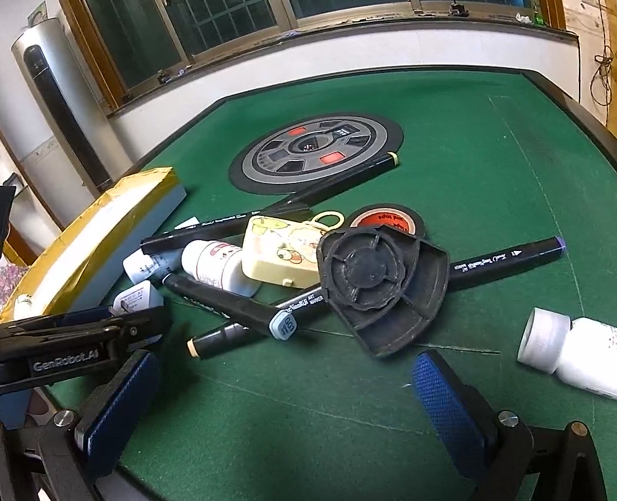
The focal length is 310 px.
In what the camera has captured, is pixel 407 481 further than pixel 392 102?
No

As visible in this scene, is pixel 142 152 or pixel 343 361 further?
pixel 142 152

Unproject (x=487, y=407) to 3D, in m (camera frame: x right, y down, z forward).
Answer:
(0.054, 0.045, 0.069)

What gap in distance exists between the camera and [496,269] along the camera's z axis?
157 mm

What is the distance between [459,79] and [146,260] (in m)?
0.60

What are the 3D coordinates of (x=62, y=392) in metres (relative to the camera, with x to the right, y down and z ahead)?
(-0.205, 0.118, 0.171)

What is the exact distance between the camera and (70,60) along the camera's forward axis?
1130mm

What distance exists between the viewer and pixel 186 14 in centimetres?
125.3

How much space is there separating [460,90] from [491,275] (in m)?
0.42

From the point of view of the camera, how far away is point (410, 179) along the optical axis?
0.853ft

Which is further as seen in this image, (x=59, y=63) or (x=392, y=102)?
(x=59, y=63)

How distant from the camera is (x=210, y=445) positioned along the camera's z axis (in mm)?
131

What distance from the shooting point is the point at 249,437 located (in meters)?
0.13

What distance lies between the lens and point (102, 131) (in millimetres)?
1440

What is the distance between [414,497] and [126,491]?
153 mm

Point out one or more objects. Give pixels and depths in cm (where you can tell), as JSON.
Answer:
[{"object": "green table", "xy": [504, 170], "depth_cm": 23.8}, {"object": "tape roll", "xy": [385, 219]}, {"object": "cream padlock-shaped case", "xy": [281, 253], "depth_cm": 17.4}]

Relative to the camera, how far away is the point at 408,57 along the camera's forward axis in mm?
1058

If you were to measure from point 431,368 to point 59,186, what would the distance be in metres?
2.23
